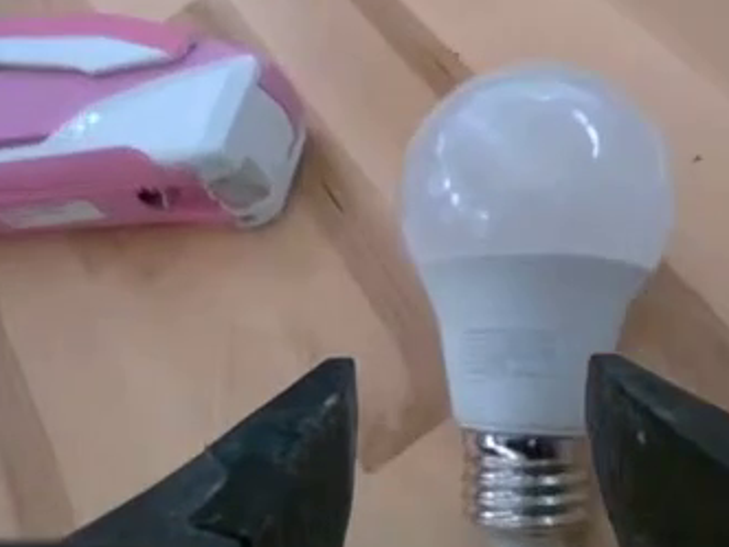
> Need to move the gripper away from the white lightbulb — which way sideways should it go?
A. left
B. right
A.
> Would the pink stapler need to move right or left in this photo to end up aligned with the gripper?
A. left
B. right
B.
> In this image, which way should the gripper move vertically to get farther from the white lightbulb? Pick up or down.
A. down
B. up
A.
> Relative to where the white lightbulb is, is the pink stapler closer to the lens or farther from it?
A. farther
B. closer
A.
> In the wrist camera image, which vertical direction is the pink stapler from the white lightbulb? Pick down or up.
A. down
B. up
B.
